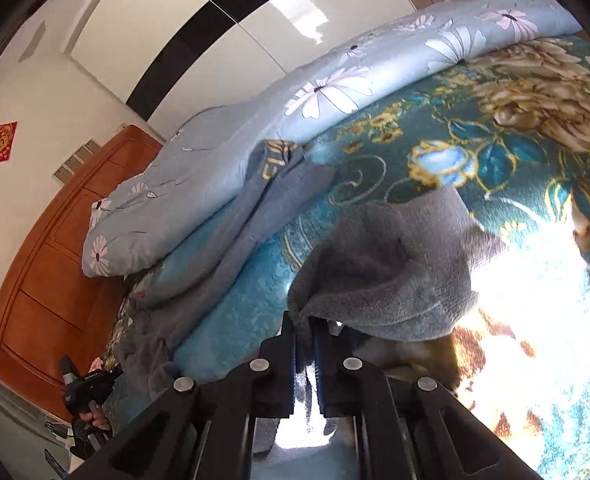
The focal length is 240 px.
[request] Is the distance from the camera to the spot at pixel x=417, y=162 smaller than the distance from the camera to the spot at pixel x=198, y=374? Yes or no?
[reply] yes
[request] Is the distance from the camera to the spot at pixel x=266, y=119 smaller than the distance from the camera to the spot at pixel x=135, y=175? Yes or no?
[reply] yes
[request] Is the distance from the camera to the spot at pixel x=374, y=117 smaller than the distance from the camera to the spot at pixel x=181, y=109? Yes or no?
[reply] yes
[request] How far into the scene is the spot at pixel x=145, y=78, counting from the camera? Round it.
[reply] approximately 128 centimeters
[request] Give the 3D distance separating the spot at pixel x=417, y=162 and the spot at pixel x=374, y=117. Round it.
[reply] approximately 16 centimeters
